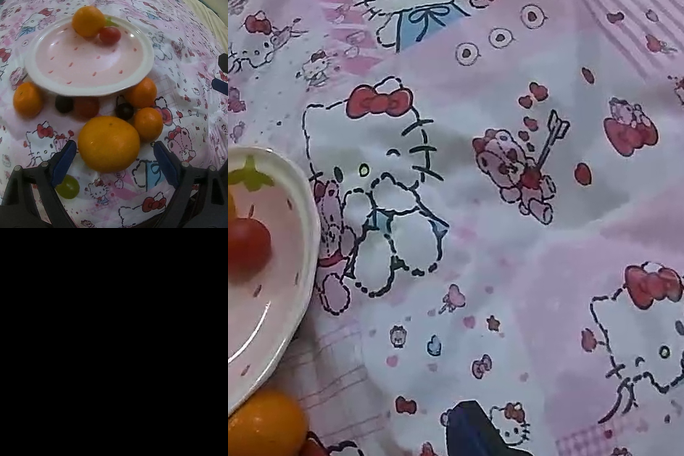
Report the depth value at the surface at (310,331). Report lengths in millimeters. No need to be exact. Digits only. 212
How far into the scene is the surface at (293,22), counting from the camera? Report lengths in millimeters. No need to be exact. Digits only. 330
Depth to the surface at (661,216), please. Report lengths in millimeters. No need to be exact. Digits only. 189
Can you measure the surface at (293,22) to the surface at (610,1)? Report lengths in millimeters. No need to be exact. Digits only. 248
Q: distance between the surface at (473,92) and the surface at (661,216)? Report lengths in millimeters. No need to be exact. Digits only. 113
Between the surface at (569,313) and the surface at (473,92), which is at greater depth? surface at (473,92)
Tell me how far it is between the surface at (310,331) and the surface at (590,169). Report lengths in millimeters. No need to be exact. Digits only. 160
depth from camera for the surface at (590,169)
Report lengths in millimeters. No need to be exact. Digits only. 209
